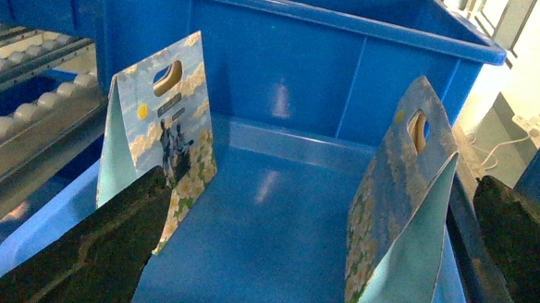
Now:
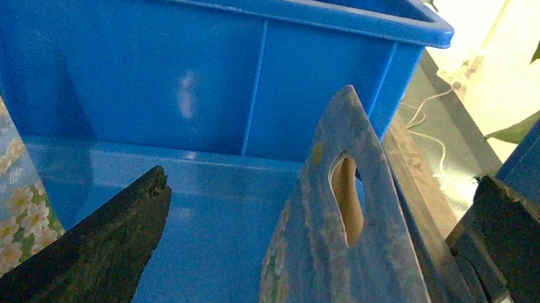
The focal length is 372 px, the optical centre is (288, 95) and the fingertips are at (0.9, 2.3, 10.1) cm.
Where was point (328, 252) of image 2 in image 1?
[405, 164]
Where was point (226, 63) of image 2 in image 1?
[331, 67]
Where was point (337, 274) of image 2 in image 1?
[410, 171]
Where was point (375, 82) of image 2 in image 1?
[443, 87]
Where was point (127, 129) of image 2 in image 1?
[254, 110]
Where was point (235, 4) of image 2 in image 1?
[342, 24]
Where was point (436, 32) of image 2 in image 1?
[492, 53]
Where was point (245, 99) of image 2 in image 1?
[343, 95]
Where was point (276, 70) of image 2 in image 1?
[368, 74]
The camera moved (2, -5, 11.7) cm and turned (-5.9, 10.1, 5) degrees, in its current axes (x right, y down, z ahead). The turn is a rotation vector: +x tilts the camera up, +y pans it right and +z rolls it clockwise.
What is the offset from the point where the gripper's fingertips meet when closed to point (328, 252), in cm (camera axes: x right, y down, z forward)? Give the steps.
Match in image 1: (405, 164)
Lens distortion: small
Corrected for the turn = (405, 164) rotated by (5.9, -10.1, -5) degrees = (339, 116)
Parallax in y = 116 − 252 = -136 px
Pixels from centre = 116 − 95 = 21 px
Depth = (focal length × move down − pixels from centre × move ahead) ÷ parallax = (372 × (-5) − 21 × 11.7) ÷ (-136) = (-1860 − 245.7) ÷ (-136) = -2105.7 ÷ (-136) = 15.5 cm
Right of the camera = (x − centre x) × depth ÷ focal length = (328 − 288) × 15.5 ÷ 372 = 1.7 cm
Down from the camera = (y − centre y) × depth ÷ focal length = (252 − 95) × 15.5 ÷ 372 = 6.5 cm
Offset = (right, down, depth) − fingertips = (1.7, 6.5, 15.5) − (0.9, 2.3, 10.1) = (0.8, 4.2, 5.4) cm
Between the fingers? no
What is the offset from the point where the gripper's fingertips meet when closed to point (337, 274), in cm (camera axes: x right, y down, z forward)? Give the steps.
Match in image 1: (410, 171)
Lens distortion: small
Corrected for the turn = (410, 171) rotated by (5.9, -10.1, -5) degrees = (344, 122)
Parallax in y = 122 − 274 = -152 px
Pixels from centre = 122 − 95 = 27 px
Depth = (focal length × move down − pixels from centre × move ahead) ÷ parallax = (372 × (-5) − 27 × 11.7) ÷ (-152) = (-1860 − 315.9) ÷ (-152) = -2175.9 ÷ (-152) = 14.3 cm
Right of the camera = (x − centre x) × depth ÷ focal length = (337 − 288) × 14.3 ÷ 372 = 1.9 cm
Down from the camera = (y − centre y) × depth ÷ focal length = (274 − 95) × 14.3 ÷ 372 = 6.9 cm
Offset = (right, down, depth) − fingertips = (1.9, 6.9, 14.3) − (0.9, 2.3, 10.1) = (1.0, 4.6, 4.2) cm
Between the fingers? no
